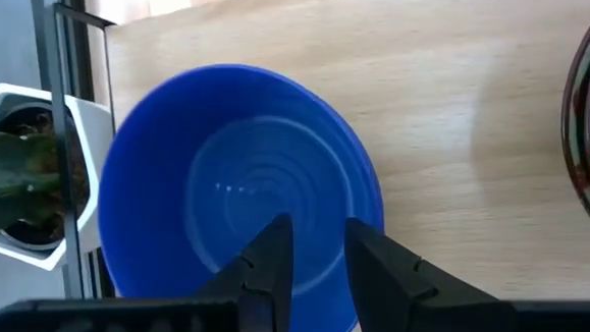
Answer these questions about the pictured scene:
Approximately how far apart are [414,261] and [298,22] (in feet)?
0.494

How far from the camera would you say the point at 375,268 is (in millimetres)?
76

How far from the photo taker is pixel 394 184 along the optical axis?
0.167 metres

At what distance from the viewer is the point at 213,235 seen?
171 mm

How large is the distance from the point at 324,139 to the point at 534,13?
0.109 meters

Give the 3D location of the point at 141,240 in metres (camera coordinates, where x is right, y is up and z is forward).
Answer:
(-0.071, -0.034, 0.149)

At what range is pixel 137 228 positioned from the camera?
0.490 ft

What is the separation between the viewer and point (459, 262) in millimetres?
158

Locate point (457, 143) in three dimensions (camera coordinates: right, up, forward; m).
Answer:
(0.078, 0.011, 0.159)

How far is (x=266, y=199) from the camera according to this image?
0.168 m

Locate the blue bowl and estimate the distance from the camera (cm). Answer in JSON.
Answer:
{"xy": [237, 180], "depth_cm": 16.9}

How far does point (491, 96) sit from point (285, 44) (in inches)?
4.23

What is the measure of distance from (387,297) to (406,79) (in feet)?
0.408

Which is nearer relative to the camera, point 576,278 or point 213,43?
point 576,278

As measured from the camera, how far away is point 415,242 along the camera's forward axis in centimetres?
16.4

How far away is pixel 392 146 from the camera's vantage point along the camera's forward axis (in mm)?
168

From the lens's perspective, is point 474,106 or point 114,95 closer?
point 474,106
